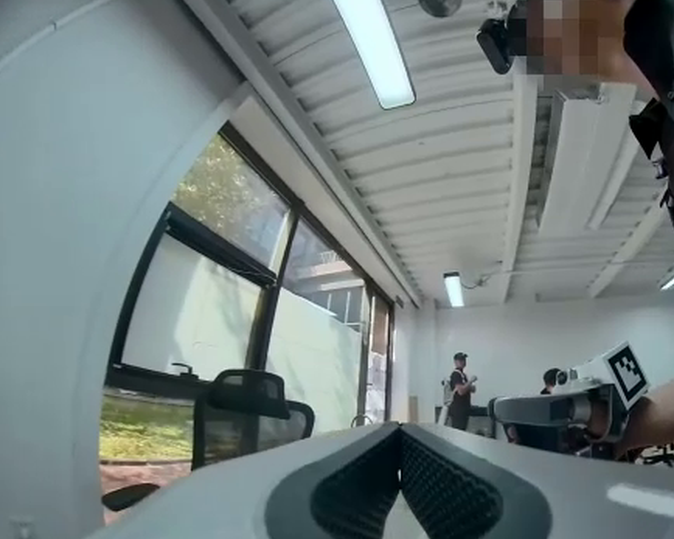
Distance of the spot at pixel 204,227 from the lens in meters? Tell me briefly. 1.39 m or so.
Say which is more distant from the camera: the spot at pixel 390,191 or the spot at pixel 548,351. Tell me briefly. That would be the spot at pixel 548,351.
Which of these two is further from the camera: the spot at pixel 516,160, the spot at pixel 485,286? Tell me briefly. It's the spot at pixel 485,286.
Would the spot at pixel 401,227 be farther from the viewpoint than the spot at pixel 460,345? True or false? False
